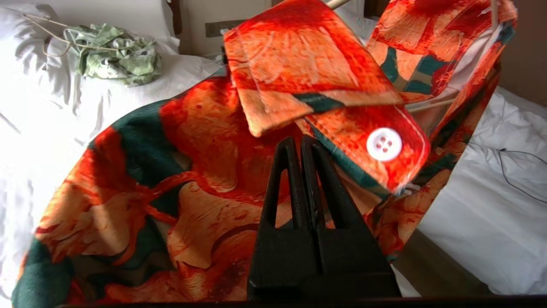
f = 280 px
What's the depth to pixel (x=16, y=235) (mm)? 751 mm.
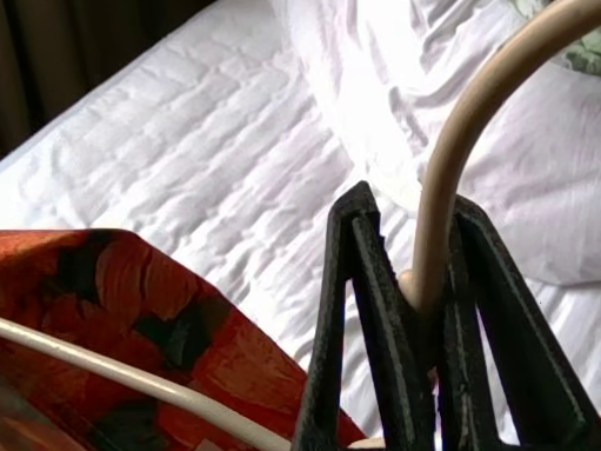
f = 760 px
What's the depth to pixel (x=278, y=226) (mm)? 1115 mm.
